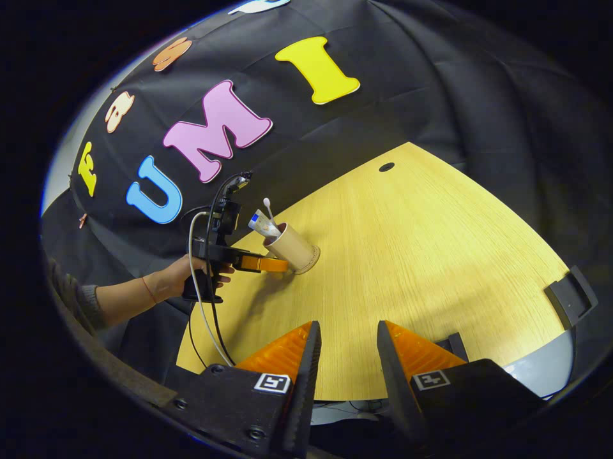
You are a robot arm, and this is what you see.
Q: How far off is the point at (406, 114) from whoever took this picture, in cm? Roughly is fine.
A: 53 cm
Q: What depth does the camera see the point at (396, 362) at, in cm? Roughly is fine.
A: 8 cm
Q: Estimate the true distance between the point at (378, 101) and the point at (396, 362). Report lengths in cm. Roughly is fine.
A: 72 cm
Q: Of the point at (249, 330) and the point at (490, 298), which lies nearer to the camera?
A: the point at (490, 298)
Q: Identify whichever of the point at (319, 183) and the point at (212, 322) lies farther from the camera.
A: the point at (319, 183)
